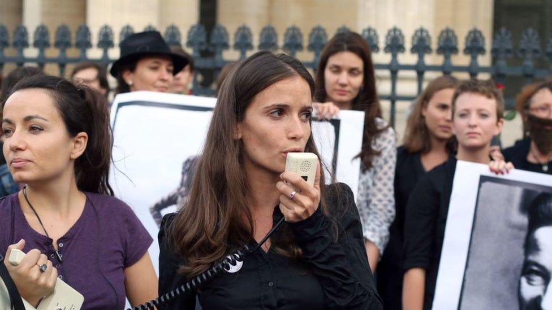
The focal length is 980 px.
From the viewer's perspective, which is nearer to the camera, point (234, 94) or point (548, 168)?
point (234, 94)

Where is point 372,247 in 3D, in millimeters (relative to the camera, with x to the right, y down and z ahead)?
(542, 522, 5488)

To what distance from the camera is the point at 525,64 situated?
9383 millimetres

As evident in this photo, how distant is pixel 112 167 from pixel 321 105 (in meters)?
1.15

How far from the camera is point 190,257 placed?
11.2 feet

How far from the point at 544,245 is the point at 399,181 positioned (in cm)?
134

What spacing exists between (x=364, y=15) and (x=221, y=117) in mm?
10952

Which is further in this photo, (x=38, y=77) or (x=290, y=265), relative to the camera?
(x=38, y=77)

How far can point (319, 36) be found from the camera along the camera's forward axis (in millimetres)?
9781

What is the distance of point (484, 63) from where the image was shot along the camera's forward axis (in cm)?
1816

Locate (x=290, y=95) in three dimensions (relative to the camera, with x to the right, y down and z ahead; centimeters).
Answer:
(5, -21, 340)

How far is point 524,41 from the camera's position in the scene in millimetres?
9703

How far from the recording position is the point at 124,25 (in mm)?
15570

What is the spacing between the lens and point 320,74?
6016 millimetres

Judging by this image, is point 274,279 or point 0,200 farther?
point 0,200

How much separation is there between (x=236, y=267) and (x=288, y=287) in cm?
19

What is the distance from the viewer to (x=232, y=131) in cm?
349

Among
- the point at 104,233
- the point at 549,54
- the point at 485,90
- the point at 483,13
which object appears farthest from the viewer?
the point at 483,13

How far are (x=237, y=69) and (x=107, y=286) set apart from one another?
1.00 metres

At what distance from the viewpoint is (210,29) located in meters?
22.6

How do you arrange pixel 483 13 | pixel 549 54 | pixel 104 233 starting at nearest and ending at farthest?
pixel 104 233 < pixel 549 54 < pixel 483 13

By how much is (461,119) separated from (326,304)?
7.71ft

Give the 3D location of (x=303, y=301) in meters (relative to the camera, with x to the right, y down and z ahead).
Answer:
(0.09, 0.50, 3.29)
